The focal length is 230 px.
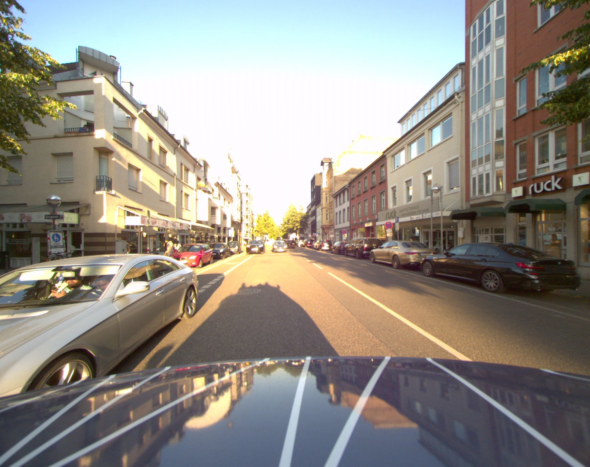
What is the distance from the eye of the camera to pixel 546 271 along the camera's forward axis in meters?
5.52

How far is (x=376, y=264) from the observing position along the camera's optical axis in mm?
14662

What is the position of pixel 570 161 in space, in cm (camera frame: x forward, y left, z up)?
(793, -999, 258)

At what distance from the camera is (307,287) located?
25.4 ft

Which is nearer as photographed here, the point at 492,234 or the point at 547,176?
the point at 547,176

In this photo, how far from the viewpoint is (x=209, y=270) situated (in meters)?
14.1

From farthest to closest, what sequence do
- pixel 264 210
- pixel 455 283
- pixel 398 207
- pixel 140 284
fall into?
pixel 264 210
pixel 398 207
pixel 455 283
pixel 140 284

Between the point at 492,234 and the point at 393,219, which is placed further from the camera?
the point at 393,219

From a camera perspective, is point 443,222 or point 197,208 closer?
point 443,222

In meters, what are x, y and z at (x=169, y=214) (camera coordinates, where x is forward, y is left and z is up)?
(20.97, 10.76, 1.56)

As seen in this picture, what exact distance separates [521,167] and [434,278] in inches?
267

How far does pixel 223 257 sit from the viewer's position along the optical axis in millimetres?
20574

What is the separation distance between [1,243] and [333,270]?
19643 millimetres

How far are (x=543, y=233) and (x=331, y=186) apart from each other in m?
38.2

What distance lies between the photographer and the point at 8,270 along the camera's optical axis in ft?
47.7

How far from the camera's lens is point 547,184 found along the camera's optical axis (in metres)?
8.71

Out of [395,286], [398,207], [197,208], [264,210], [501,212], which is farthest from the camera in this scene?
[264,210]

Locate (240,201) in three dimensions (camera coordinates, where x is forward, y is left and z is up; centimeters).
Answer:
(5354, 1210, 718)

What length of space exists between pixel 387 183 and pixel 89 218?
22365 millimetres

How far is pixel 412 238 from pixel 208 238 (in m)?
25.7

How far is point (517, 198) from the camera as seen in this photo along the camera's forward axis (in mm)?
9678

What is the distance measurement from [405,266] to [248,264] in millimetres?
9939

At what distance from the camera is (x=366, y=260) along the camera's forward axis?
18.0 meters
